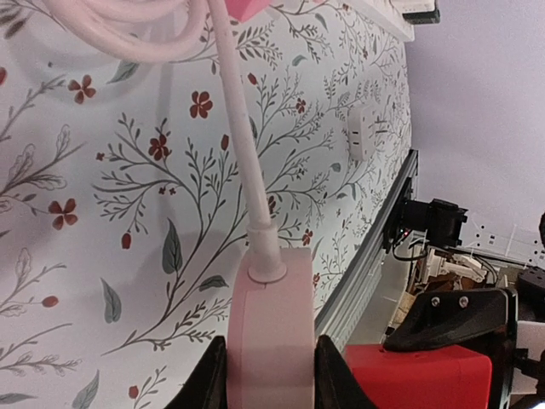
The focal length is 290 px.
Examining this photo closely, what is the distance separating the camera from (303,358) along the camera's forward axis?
0.078 meters

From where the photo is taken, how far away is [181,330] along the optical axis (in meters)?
0.168

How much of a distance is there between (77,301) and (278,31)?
218 mm

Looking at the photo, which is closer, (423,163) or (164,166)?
(164,166)

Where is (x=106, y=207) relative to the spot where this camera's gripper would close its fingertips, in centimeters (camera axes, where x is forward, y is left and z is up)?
(2.9, 7.7, 4.9)

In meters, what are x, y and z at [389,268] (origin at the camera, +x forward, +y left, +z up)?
(0.618, -0.275, -0.157)

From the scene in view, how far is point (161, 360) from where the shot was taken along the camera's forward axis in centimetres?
15.7

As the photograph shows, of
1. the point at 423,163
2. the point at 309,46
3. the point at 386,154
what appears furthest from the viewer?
the point at 423,163

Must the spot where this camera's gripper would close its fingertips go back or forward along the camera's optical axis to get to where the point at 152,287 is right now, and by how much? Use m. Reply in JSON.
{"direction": "forward", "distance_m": 0.055}

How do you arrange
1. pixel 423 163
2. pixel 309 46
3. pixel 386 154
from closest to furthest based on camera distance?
pixel 309 46 → pixel 386 154 → pixel 423 163

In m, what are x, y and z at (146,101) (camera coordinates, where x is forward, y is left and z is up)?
(0.129, 0.061, 0.048)

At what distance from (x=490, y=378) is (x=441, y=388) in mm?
22

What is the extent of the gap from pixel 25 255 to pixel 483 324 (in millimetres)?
224

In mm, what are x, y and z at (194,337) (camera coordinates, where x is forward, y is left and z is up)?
(178, 51, -93)

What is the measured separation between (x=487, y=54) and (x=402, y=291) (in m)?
0.776

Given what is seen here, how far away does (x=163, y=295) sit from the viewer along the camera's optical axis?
0.505 feet

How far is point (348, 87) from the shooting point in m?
0.303

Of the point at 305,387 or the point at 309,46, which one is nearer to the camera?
the point at 305,387

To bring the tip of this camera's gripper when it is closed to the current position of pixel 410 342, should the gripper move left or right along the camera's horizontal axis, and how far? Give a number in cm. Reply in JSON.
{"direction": "right", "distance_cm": 6.7}

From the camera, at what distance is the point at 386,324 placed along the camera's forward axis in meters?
0.763

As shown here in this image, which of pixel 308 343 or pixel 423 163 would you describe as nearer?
pixel 308 343

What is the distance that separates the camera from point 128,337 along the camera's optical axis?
13.7 centimetres

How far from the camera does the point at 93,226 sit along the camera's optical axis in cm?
11.7

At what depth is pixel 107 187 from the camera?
4.75 inches

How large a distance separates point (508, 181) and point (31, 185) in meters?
0.858

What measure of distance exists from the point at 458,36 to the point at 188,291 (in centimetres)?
68.4

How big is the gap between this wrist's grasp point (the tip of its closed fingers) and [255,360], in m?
0.015
